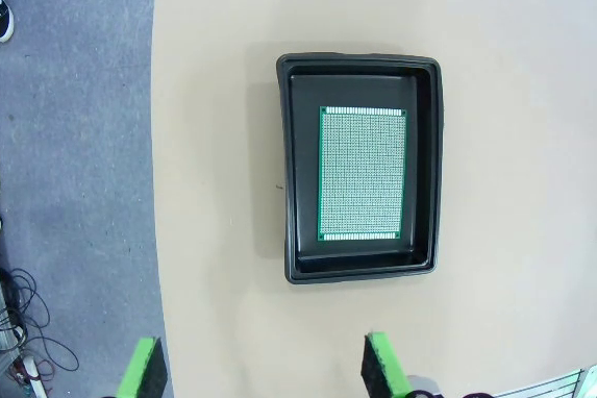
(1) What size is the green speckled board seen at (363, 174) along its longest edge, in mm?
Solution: Probably 119 millimetres.
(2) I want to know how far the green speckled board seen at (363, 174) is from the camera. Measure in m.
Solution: Somewhere near 0.324 metres.
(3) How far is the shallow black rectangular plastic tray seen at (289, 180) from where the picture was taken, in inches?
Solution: Somewhere near 11.5 inches.
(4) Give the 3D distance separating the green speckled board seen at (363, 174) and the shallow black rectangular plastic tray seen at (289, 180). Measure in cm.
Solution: Close to 7.7 centimetres.
